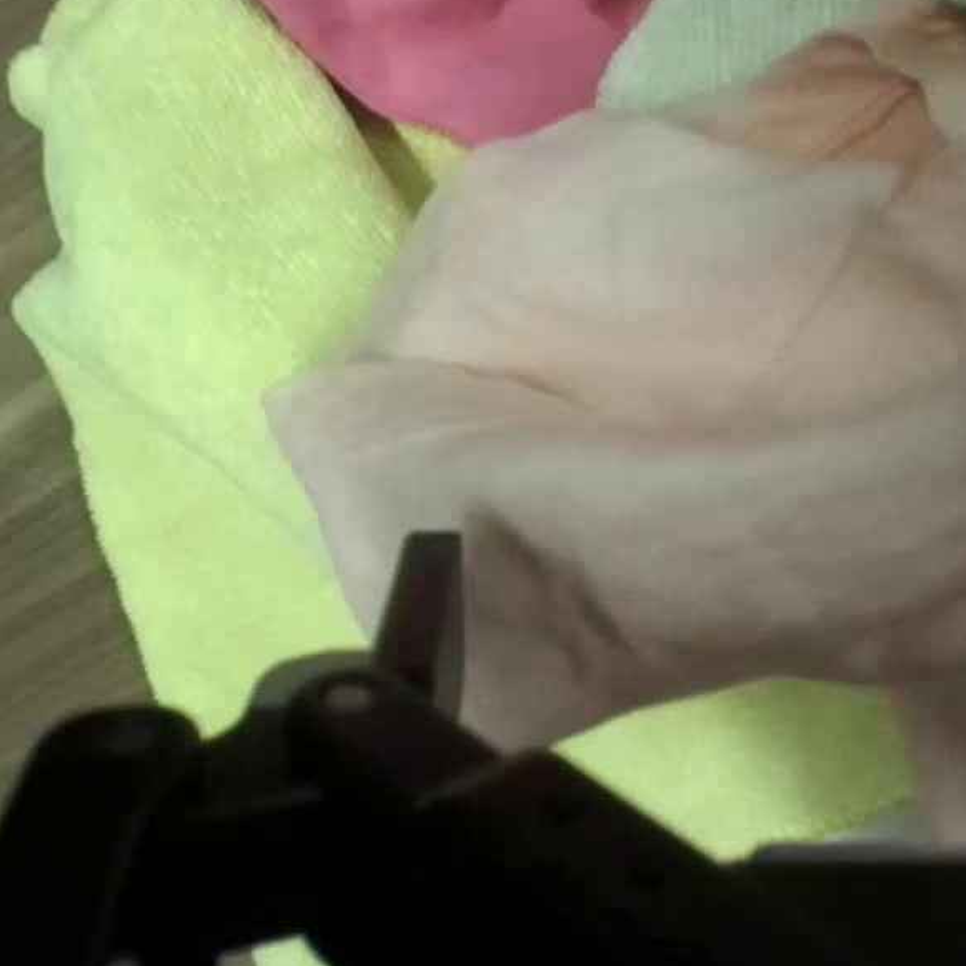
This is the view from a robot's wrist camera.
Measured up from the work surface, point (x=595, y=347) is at 7 centimetres.
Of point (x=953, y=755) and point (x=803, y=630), point (x=953, y=755) is lower.
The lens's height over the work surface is 25 centimetres.
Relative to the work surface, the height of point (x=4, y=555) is 0 centimetres.
